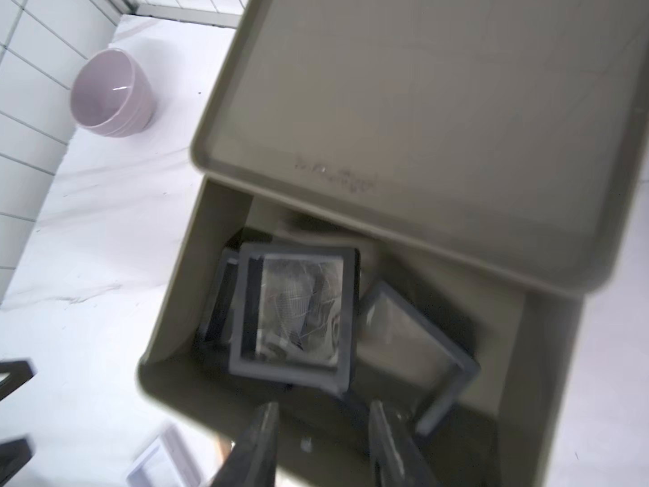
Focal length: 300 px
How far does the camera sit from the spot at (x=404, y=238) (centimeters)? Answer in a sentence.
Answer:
Along the camera's viewing axis, the spot at (x=404, y=238) is 13 centimeters out.
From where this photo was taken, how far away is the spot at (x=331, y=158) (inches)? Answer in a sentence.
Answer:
The estimated depth of the spot at (x=331, y=158) from the camera is 6 inches.
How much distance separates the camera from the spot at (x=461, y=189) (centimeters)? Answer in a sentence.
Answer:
The estimated depth of the spot at (x=461, y=189) from the camera is 13 centimeters.
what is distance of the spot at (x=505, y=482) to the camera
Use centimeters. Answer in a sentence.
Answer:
The z-distance from the camera to the spot at (x=505, y=482) is 14 centimeters.
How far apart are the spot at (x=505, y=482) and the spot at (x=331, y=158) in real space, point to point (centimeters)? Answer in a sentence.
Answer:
distance from the spot at (x=505, y=482) to the spot at (x=331, y=158) is roughly 17 centimeters
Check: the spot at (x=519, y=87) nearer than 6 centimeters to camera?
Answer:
No.
